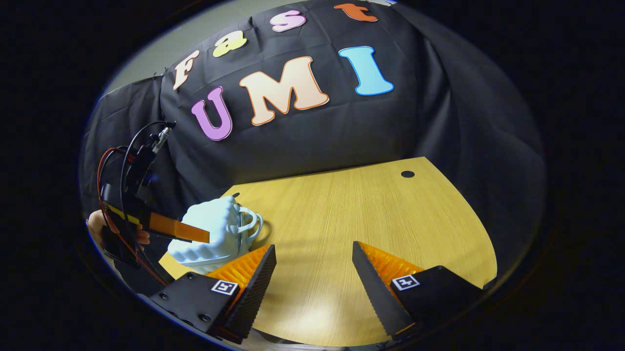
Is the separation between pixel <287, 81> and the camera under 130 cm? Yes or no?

yes

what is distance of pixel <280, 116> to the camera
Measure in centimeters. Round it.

About 64 cm from the camera.

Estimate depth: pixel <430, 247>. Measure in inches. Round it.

Depth: 10 in.

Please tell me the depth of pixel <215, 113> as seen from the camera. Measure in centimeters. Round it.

That's 65 cm.

